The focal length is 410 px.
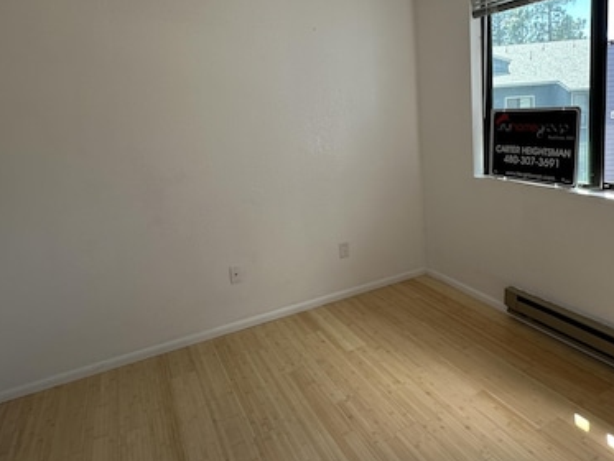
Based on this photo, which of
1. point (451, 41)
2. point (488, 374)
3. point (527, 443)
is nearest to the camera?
point (527, 443)

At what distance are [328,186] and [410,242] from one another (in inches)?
36.4

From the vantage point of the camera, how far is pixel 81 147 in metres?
2.31

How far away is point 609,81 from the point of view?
6.40 ft

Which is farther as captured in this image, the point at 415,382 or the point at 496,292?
the point at 496,292

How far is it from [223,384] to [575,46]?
266 cm

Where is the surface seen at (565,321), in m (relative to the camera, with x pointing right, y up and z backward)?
(1.46, -0.49, -2.34)

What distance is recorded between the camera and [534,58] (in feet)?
7.59

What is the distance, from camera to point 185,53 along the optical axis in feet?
7.82

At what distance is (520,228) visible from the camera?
255cm

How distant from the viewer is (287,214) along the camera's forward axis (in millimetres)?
2917

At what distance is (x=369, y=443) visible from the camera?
1.92 metres

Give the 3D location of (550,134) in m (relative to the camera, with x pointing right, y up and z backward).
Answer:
(1.43, 0.57, -2.27)

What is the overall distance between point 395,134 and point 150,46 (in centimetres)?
182

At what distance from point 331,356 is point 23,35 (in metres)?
2.39

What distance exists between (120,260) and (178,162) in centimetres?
66

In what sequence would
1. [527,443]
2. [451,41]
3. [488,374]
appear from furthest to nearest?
[451,41]
[488,374]
[527,443]

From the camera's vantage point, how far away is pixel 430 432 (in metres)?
1.94

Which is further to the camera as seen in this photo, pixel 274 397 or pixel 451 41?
pixel 451 41

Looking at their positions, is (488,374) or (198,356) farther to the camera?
(198,356)

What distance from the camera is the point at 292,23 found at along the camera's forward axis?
259 centimetres

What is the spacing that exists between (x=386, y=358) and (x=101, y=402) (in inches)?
60.1

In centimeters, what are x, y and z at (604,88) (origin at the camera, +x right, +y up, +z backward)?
(156, 74, -198)
